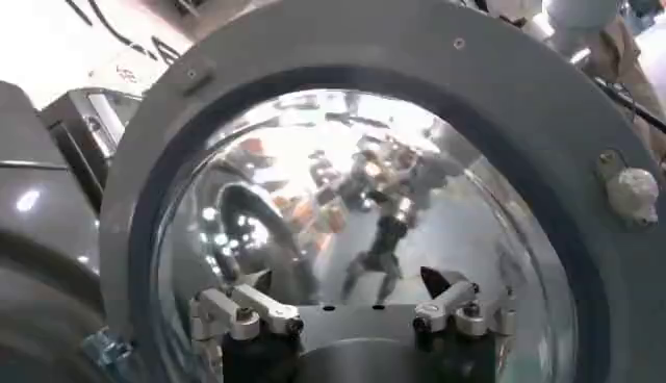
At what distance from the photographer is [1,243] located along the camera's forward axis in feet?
1.112

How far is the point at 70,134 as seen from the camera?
0.562m

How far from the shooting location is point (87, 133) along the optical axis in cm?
56.7
